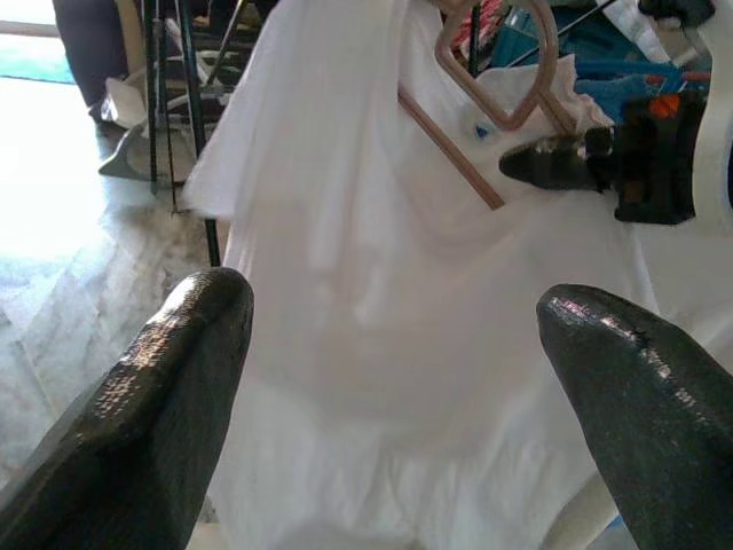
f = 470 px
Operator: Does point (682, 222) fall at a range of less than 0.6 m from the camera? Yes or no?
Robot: yes
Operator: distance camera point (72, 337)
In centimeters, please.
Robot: 91.1 cm
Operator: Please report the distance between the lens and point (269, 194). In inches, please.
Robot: 14.0 in
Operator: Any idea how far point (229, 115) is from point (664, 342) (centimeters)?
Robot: 33.7 cm
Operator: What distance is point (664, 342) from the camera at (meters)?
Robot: 0.072 m
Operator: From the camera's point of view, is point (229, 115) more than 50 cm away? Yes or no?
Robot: no
